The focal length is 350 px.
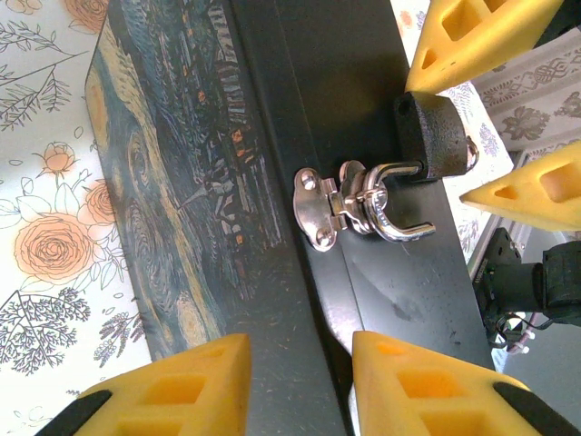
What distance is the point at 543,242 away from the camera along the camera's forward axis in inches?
24.73

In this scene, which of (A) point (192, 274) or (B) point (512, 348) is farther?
(B) point (512, 348)

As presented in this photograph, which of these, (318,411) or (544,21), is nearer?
(318,411)

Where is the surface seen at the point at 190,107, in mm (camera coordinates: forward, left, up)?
(120, 35, 38)

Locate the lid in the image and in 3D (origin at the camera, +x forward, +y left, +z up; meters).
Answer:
(164, 182), at (0.150, 0.055, 0.015)

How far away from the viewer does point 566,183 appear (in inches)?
4.13

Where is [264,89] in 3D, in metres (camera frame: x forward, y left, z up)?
(0.093, 0.008, 0.034)

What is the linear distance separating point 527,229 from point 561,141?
16.7cm

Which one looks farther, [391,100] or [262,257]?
[391,100]

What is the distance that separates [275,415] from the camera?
11.7cm

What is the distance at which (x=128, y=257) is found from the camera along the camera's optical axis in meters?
0.223

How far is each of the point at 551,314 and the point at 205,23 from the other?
1.527 feet

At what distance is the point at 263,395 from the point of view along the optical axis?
119mm

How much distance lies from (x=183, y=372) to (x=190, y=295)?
0.279 ft

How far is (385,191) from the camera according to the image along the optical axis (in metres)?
0.105

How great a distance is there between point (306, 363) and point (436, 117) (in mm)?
92

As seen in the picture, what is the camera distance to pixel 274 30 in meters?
0.099

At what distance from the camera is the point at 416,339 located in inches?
4.53
